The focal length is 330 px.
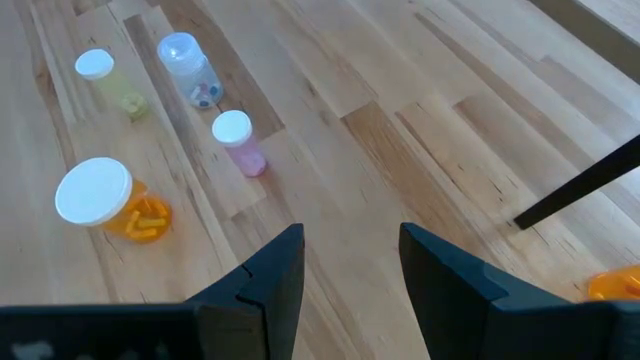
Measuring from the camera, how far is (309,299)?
0.756 feet

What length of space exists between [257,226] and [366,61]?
0.190 meters

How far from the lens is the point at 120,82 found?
273 millimetres

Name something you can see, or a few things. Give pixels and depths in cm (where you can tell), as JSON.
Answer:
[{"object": "clear bluish bottle", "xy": [188, 68]}, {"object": "orange bottle", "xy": [110, 204], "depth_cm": 19.8}, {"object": "small pink bottle", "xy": [240, 143], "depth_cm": 22.1}]

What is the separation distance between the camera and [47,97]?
32.2cm

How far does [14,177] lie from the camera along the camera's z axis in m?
0.286

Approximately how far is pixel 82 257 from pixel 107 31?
25.5cm

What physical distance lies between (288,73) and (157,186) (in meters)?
0.159

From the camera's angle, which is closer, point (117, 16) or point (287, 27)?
point (287, 27)

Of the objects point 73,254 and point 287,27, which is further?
point 287,27

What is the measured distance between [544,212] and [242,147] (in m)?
0.206

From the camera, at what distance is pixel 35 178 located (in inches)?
11.19

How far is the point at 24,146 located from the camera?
29.9 centimetres

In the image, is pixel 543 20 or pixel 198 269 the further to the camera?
pixel 543 20

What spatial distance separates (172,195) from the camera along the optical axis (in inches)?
10.62

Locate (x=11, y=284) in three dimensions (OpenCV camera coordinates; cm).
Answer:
(-24.2, 7.9, 24.7)

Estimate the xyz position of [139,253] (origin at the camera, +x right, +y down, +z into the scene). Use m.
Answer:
(-0.146, 0.056, 0.251)

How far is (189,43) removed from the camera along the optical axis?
0.255m
